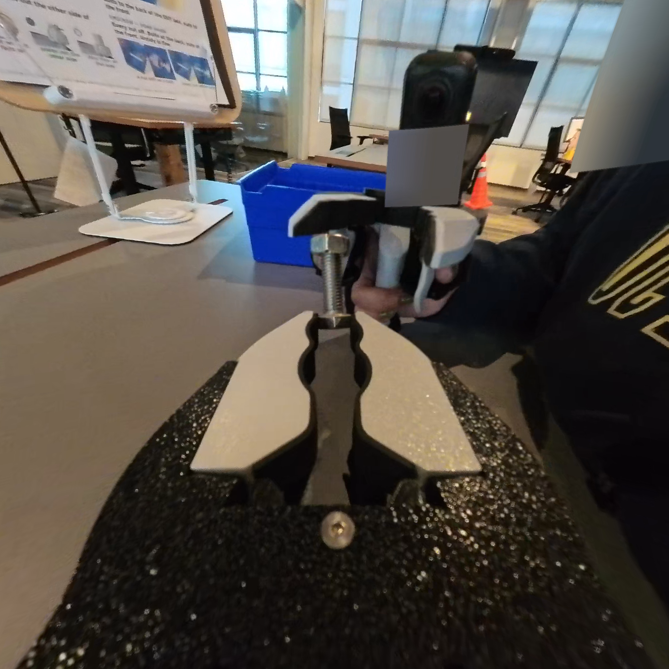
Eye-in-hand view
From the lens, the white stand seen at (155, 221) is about 18 inches away.
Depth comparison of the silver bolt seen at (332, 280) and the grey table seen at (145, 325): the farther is the grey table.
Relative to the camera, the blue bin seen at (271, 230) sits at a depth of 15 inches.
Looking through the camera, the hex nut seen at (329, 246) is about 5 inches away.
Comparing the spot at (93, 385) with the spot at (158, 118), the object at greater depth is the spot at (158, 118).
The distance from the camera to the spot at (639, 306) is 7 inches.
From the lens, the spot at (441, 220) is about 5 inches away.
